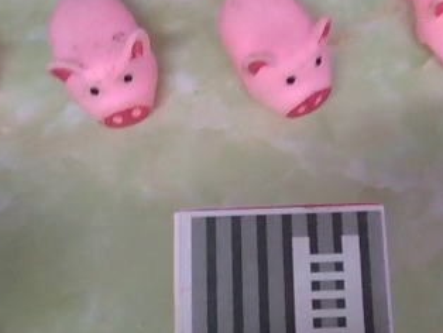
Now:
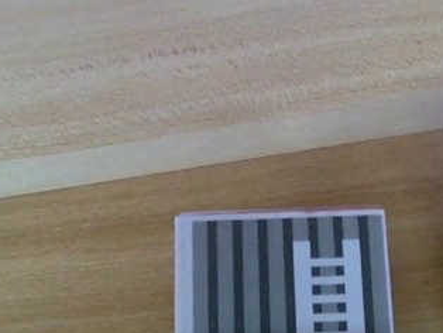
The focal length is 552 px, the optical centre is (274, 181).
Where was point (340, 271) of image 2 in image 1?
moved
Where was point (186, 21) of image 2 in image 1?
out of view
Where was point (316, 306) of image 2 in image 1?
moved
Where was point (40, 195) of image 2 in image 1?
out of view
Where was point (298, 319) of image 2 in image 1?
moved
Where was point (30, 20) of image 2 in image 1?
out of view
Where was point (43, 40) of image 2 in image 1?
out of view
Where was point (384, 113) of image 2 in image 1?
out of view
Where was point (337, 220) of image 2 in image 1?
moved
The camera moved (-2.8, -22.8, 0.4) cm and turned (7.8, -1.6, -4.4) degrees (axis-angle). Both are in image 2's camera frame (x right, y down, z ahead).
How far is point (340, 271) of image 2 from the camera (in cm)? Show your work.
Match in image 1: it moved, so can't triangulate
Depth by eye ≈ 6.5 cm
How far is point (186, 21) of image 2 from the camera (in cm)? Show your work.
Match in image 1: out of view, so can't triangulate
Depth by eye ≈ 14.5 cm
